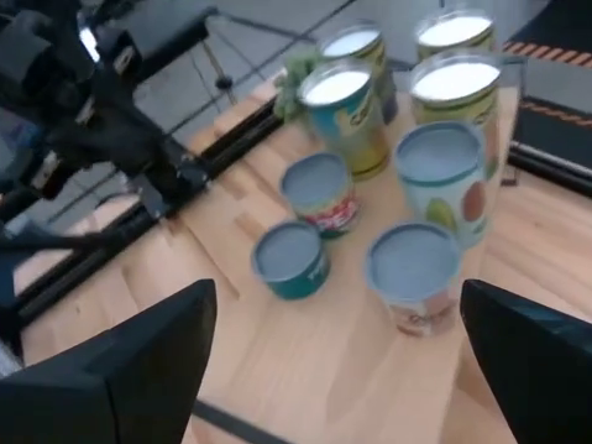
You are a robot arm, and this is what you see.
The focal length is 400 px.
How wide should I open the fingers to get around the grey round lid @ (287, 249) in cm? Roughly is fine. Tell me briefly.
I'd estimate 6 centimetres.
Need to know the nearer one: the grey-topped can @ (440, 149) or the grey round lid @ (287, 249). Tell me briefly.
The grey-topped can, it seems.
